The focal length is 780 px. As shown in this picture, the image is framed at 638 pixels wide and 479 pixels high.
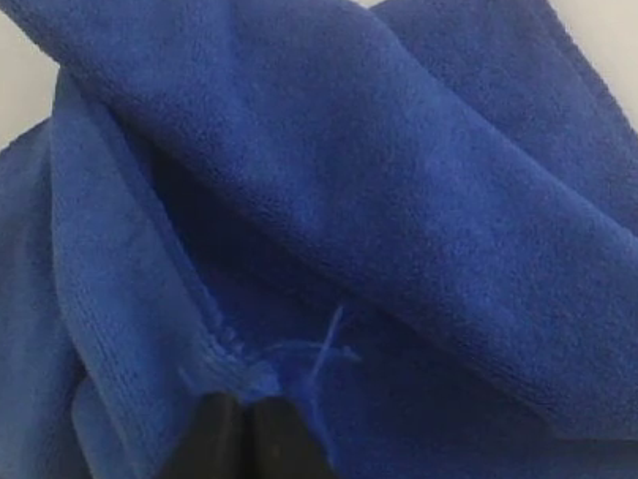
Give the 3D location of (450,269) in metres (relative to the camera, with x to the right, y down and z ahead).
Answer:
(0.035, 0.008, 0.215)

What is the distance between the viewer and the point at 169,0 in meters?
0.227

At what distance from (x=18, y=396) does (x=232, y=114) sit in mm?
103

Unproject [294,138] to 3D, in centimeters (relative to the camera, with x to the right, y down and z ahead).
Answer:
(-0.7, -2.9, 22.7)

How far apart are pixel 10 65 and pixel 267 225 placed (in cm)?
14.7

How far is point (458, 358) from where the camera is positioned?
217 mm

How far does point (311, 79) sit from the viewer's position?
233 mm

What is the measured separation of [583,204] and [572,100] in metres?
0.043

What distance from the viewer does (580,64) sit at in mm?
259

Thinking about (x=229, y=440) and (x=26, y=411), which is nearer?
(x=229, y=440)

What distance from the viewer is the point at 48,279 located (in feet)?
0.730

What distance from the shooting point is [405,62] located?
238 millimetres

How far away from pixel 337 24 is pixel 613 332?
11.6cm

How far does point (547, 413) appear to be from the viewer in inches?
8.41

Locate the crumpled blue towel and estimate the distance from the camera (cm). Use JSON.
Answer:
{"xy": [371, 188], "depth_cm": 22.2}

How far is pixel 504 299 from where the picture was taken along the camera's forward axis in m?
0.215
